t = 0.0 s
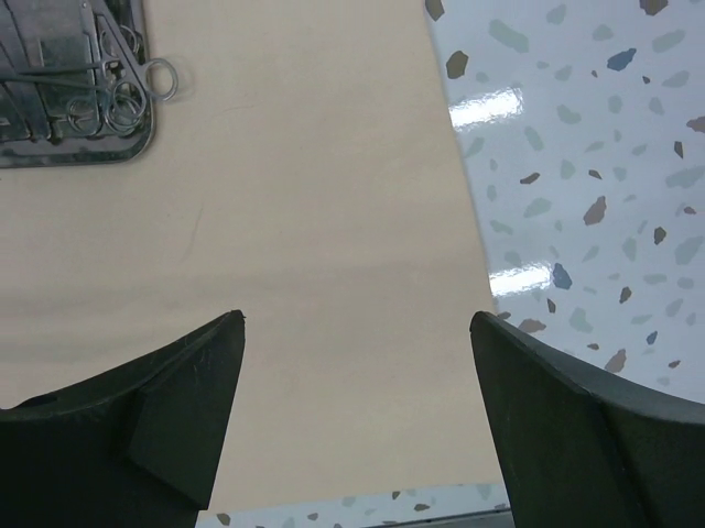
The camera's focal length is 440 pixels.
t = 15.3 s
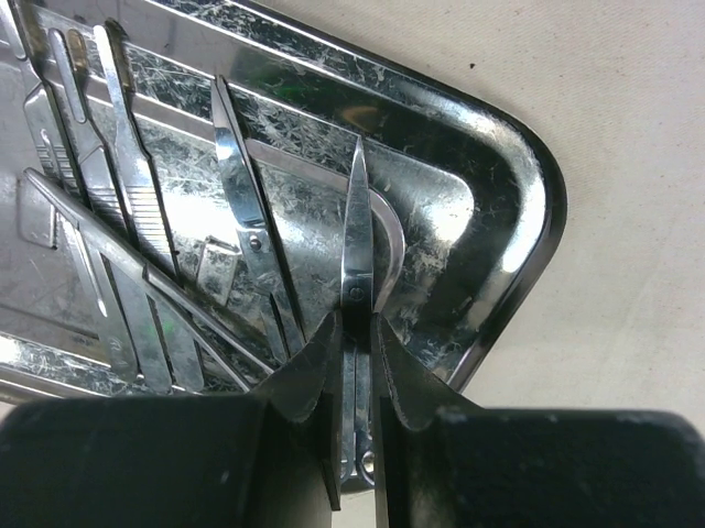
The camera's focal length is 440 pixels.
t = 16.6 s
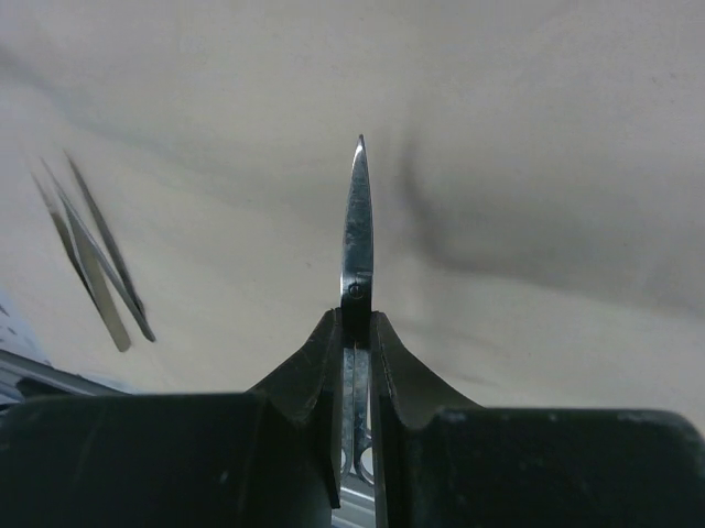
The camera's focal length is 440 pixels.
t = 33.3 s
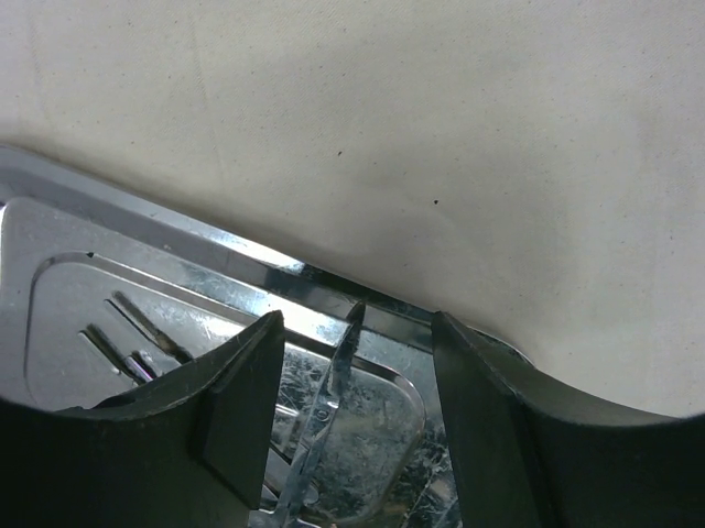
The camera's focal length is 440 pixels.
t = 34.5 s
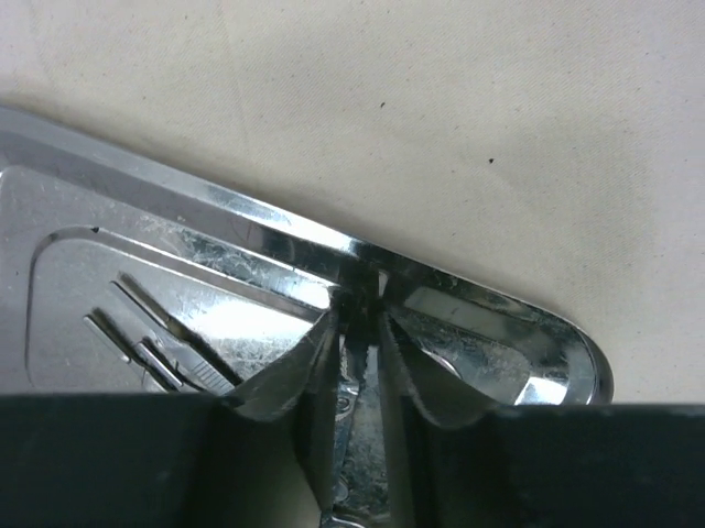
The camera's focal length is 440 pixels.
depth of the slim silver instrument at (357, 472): 7.0 inches.
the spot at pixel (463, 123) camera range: 4.9 inches.
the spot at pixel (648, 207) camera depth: 5.0 inches.
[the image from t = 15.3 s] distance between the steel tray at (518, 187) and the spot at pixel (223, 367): 4.6 inches.
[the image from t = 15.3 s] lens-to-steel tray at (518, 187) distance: 4.8 inches.
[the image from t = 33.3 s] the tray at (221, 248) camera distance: 6.3 inches.
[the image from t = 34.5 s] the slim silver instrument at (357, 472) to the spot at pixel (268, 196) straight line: 4.6 inches.
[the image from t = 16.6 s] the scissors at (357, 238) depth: 5.2 inches.
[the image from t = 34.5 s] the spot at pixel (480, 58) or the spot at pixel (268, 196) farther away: The spot at pixel (268, 196).
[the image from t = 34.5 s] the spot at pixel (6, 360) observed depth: 6.9 inches.
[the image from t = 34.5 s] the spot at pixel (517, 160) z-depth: 5.0 inches.
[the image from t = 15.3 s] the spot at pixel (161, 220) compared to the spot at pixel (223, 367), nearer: The spot at pixel (161, 220).
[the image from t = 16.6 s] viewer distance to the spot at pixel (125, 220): 9.2 inches.
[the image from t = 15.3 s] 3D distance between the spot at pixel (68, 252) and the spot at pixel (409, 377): 4.8 inches.
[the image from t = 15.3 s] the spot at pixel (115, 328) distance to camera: 6.1 inches.
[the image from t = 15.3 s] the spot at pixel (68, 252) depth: 5.5 inches.
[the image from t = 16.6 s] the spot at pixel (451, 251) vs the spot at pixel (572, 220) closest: The spot at pixel (572, 220).
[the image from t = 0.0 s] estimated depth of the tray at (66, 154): 13.1 inches.
